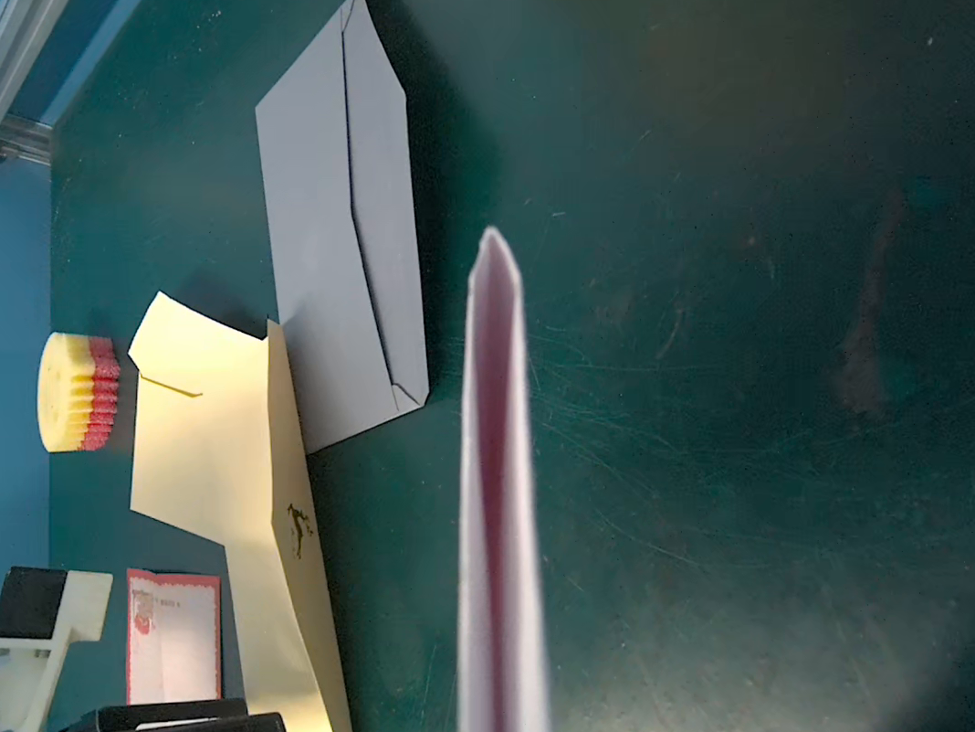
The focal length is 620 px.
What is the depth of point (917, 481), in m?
0.16
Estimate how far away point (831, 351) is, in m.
0.18
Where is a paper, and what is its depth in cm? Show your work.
Location: (332, 122)
Edges: (323, 28), (360, 431)
Apparent size = √((360 − 323)² + (431 − 28)²) = 405 px
True size ≈ 21.2 cm
Distance = focal length × true size ÷ apparent size = 620 × 21.2 ÷ 405 = 32.5 cm
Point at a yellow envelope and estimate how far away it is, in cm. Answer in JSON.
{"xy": [223, 480], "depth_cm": 41.1}
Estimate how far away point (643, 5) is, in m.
0.22
